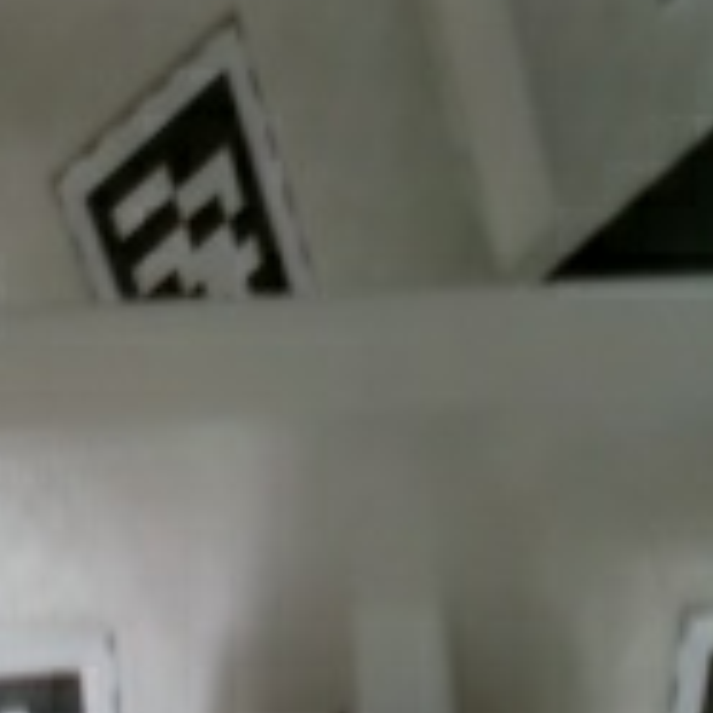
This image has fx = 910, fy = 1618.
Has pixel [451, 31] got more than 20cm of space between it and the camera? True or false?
False
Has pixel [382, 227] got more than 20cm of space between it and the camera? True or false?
False
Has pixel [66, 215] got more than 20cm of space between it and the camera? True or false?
False
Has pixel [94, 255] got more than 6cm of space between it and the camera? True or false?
True
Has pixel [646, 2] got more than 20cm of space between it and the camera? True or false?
False
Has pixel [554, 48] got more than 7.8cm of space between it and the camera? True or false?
True
